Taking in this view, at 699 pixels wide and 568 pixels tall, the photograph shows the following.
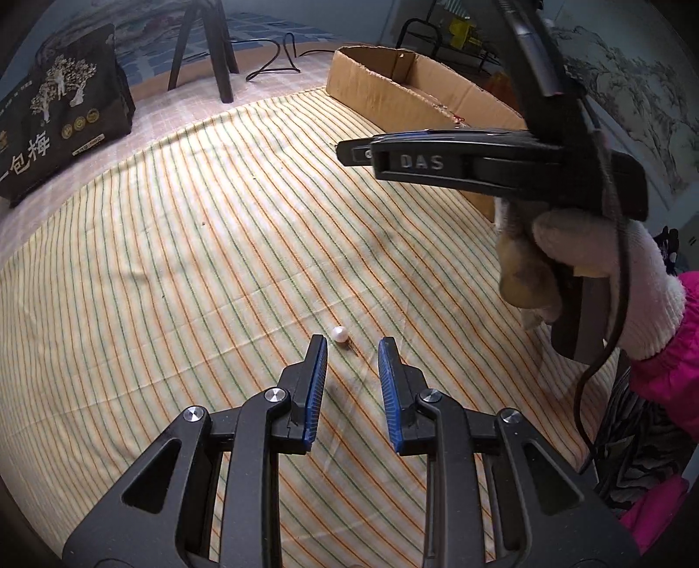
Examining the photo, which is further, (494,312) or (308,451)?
(494,312)

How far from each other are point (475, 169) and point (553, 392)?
7.52 inches

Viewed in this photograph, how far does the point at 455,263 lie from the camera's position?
0.622 feet

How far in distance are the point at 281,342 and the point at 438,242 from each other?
134 millimetres

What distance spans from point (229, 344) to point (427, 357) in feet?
0.374

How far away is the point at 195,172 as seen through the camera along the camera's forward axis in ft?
0.597

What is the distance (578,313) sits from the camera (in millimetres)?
108

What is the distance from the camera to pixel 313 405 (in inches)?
3.15

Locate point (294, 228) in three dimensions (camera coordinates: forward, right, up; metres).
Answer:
(0.173, -0.037, 0.031)

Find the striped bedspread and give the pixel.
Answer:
[175,262]

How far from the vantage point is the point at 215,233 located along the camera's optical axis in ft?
0.526

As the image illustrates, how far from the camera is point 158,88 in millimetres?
255

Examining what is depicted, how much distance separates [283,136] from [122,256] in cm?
17.2

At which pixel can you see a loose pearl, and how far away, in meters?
(340, 335), 0.146 meters

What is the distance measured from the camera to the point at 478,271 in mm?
192

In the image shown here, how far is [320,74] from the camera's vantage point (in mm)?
323

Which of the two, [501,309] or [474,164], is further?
[501,309]

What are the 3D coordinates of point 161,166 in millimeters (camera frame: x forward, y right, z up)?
(178, -164, 95)

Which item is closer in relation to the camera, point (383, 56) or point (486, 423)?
point (486, 423)
